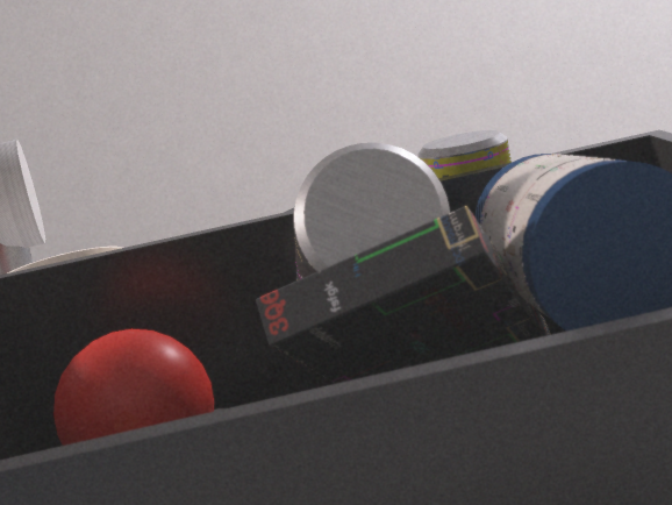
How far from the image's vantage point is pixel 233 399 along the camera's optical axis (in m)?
0.618

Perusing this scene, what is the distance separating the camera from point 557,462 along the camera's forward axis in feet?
1.069

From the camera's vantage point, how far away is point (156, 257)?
59.6 centimetres

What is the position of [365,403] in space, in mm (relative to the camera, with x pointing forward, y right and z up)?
(316, 9, -44)

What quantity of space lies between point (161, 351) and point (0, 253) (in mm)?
475

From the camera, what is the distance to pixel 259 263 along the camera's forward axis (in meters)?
0.602

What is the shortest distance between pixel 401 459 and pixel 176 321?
305mm

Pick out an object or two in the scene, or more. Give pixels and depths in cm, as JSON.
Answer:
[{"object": "bottle", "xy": [598, 236], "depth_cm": 39.1}, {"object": "box", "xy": [402, 304], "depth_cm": 41.1}]

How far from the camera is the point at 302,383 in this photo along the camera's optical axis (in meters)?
0.619

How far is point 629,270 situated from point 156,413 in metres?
0.224

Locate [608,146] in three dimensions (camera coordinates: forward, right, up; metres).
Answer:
(0.606, 0.151, 0.059)

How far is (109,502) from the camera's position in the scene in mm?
316

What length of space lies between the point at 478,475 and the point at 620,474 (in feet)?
0.143

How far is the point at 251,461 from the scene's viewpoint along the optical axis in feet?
1.040

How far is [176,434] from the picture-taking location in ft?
1.028
